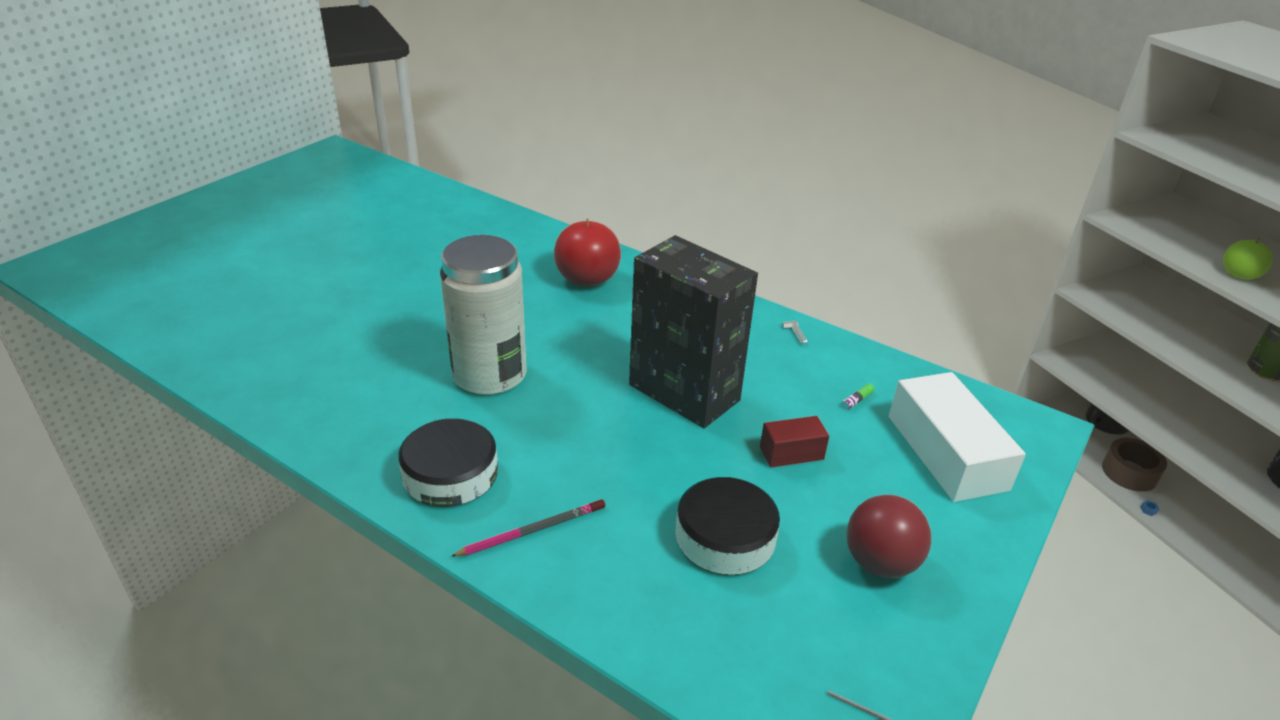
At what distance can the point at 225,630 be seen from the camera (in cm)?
138.8

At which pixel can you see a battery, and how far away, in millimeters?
[858,396], 893 millimeters

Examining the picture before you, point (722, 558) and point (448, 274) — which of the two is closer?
point (722, 558)

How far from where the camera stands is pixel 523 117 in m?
3.087

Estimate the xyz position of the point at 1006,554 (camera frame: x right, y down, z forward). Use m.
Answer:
(0.311, 0.165, 0.746)

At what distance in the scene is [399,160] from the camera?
131.4cm

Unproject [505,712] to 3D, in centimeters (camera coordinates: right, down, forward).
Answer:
(-19.8, 51.9, 129.5)

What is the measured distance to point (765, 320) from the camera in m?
1.013

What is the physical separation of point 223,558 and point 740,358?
1.091 m

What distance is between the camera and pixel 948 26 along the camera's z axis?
3991 millimetres

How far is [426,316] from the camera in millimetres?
993

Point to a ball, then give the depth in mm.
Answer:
(889, 536), 681 mm

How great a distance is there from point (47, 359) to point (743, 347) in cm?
91.2

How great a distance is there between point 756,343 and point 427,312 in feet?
1.226

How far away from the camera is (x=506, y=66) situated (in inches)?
137.57

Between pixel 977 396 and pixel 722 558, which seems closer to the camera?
pixel 722 558

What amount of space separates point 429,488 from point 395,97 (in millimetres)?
2756

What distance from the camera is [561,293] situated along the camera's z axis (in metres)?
1.042

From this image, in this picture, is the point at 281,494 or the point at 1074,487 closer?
the point at 281,494
